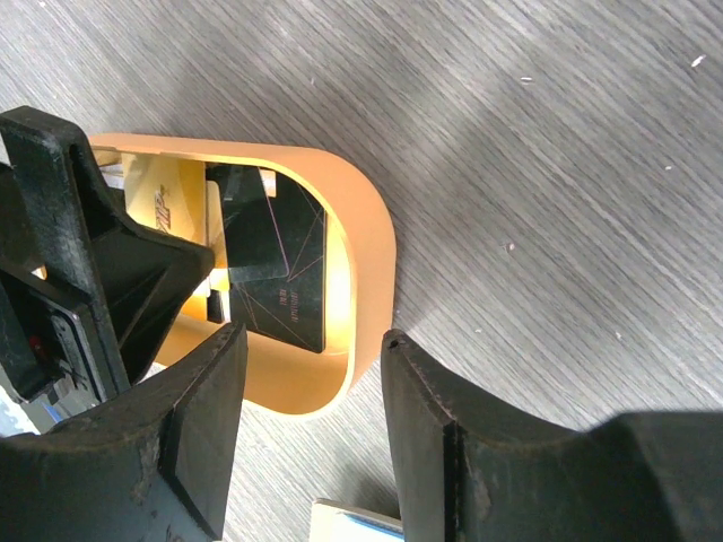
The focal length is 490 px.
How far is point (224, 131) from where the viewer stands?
0.698 feet

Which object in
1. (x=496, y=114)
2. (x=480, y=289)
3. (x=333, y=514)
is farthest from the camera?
(x=333, y=514)

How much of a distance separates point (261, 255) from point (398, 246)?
0.210 feet

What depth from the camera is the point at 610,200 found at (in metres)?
0.15

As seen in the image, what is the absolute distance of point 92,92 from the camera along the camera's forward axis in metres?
0.24

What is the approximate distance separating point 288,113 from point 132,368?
117 mm

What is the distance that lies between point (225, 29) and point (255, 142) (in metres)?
0.05

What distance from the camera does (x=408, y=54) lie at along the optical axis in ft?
0.55

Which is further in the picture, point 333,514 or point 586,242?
point 333,514

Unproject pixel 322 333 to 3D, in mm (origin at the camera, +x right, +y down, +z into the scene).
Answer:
(-18, 28, 217)

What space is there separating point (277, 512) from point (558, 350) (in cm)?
19.7

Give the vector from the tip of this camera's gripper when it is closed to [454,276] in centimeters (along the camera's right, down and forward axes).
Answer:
(5.0, -1.8, 3.8)

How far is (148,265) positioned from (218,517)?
106mm

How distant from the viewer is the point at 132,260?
0.562 feet

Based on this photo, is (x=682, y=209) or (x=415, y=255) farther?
(x=415, y=255)

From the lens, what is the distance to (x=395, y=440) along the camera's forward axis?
117 millimetres

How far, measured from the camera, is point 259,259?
0.22 m

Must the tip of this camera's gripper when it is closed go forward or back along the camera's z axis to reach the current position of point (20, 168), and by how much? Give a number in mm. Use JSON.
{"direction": "back", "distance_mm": 30}

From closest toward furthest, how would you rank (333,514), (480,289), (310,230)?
(480,289)
(310,230)
(333,514)

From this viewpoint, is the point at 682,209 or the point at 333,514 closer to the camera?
the point at 682,209

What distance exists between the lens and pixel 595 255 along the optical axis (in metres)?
0.16

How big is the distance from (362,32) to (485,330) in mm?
117

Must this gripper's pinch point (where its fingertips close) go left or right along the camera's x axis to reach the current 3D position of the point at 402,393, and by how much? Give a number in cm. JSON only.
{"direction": "right", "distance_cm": 2.4}

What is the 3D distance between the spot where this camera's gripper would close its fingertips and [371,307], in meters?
0.04

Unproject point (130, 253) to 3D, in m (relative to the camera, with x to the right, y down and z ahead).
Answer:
(-0.083, -0.006, 0.169)

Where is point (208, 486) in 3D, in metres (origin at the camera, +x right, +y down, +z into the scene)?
(-0.031, 0.044, 0.096)

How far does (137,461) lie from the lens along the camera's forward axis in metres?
0.06
